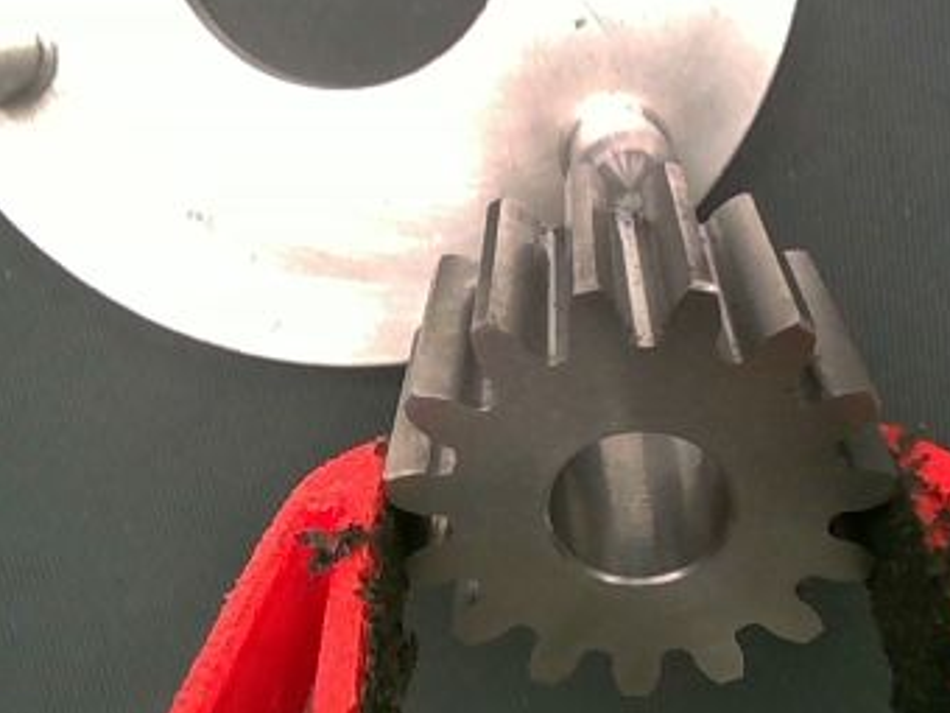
[request] please estimate depth for the gear
Answer in m. Digits only.
[reply] 0.094
[request] Before the grasp: does the gear fit within a 0.05 m grip aperture? Answer yes or no.
[reply] Yes.
